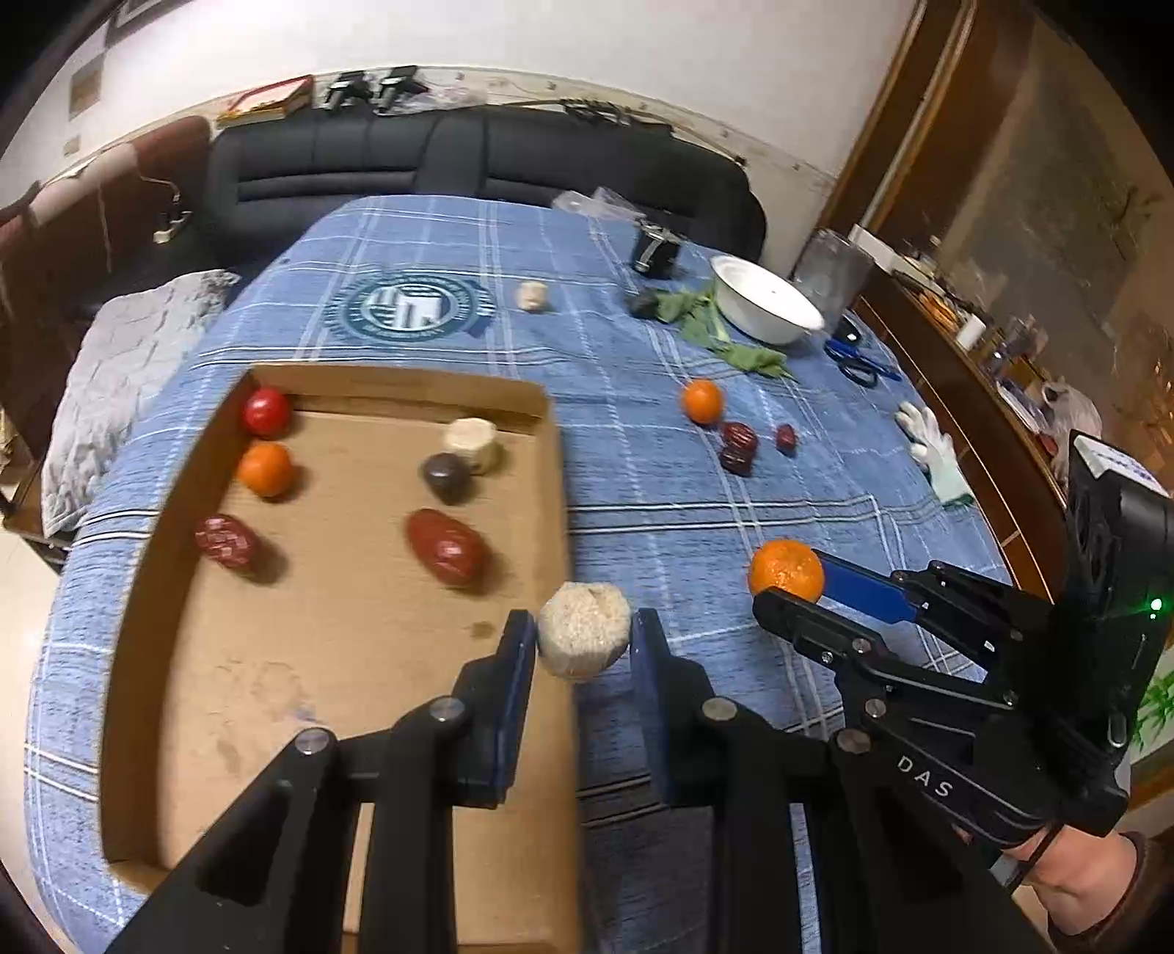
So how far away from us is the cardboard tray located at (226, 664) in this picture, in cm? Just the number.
15.2

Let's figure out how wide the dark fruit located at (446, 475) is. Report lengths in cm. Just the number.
2.3

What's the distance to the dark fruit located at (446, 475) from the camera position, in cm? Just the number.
22.9

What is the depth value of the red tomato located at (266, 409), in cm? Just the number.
21.8

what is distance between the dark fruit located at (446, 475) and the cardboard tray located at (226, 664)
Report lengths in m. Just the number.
0.151

